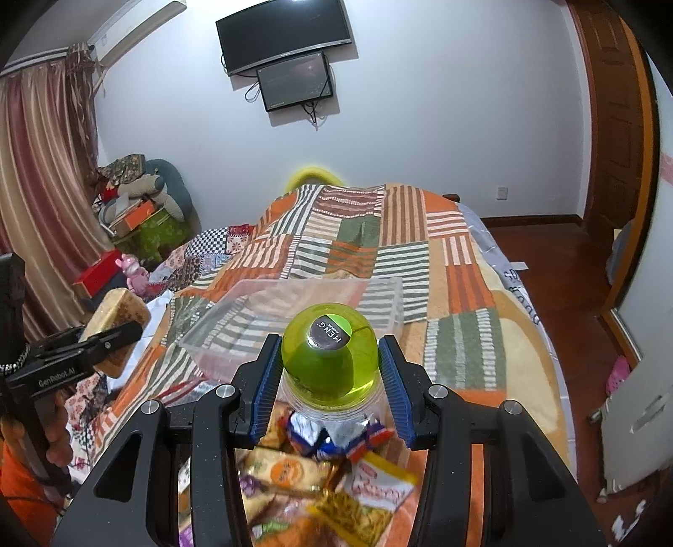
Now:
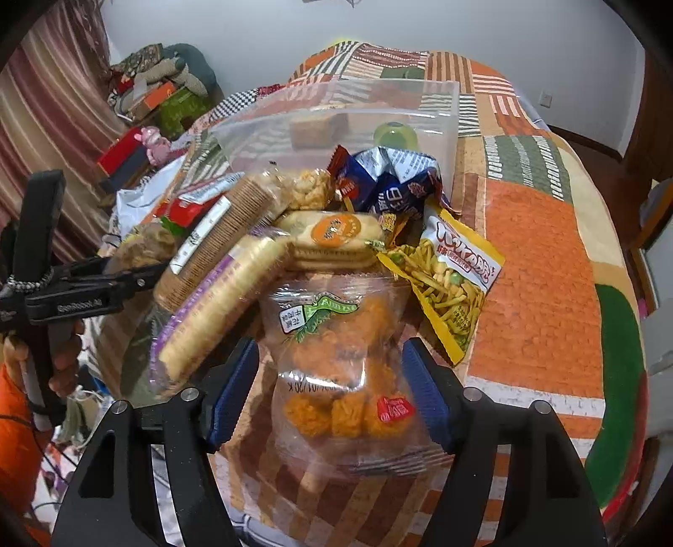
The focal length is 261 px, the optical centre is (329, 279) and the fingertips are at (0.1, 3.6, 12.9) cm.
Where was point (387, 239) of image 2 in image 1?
[322, 483]
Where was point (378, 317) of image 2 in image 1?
[304, 532]
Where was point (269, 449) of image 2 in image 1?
out of view
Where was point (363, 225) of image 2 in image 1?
[306, 472]
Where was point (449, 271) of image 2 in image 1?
[360, 507]
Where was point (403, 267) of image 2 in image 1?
[324, 513]
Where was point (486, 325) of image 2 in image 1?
[393, 528]
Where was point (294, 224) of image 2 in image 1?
[257, 462]
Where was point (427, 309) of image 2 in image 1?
[341, 534]
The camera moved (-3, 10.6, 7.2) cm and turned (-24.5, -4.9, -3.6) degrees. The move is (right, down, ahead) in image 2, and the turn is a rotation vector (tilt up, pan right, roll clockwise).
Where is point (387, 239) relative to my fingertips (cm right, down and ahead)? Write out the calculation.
In image 1: (322, 483)
Lens distortion: too large to triangulate
Depth ≈ 14.6 cm
Right of the camera = (x − centre x) × depth ÷ focal length = (387 − 329) × 14.6 ÷ 261 = 3.2 cm
Down from the camera = (y − centre y) × depth ÷ focal length = (239 − 279) × 14.6 ÷ 261 = -2.2 cm
Offset = (right, down, depth) − fingertips = (3.2, -2.2, 14.6) − (0.1, 3.6, 12.9) = (3.1, -5.8, 1.7) cm
Between the fingers? no
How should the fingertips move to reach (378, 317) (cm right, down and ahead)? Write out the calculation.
In image 1: (304, 532)
Lens distortion: too large to triangulate
Depth ≈ 10.9 cm
Right of the camera = (x − centre x) × depth ÷ focal length = (378 − 329) × 10.9 ÷ 261 = 2.0 cm
Down from the camera = (y − centre y) × depth ÷ focal length = (317 − 279) × 10.9 ÷ 261 = 1.6 cm
Offset = (right, down, depth) − fingertips = (2.0, 1.6, 10.9) − (0.1, 3.6, 12.9) = (1.9, -2.0, -2.0) cm
Between the fingers? no
